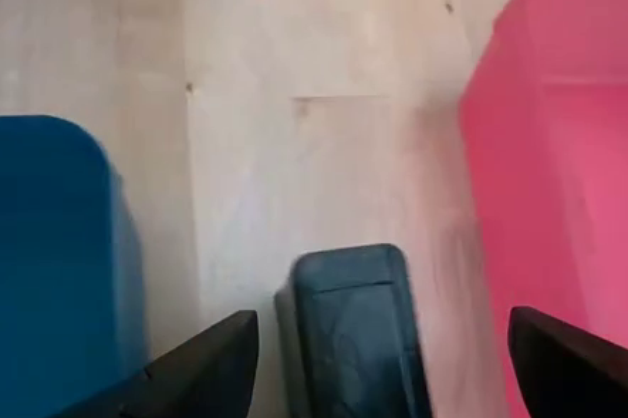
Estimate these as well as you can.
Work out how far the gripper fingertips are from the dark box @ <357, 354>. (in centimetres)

1.1 cm

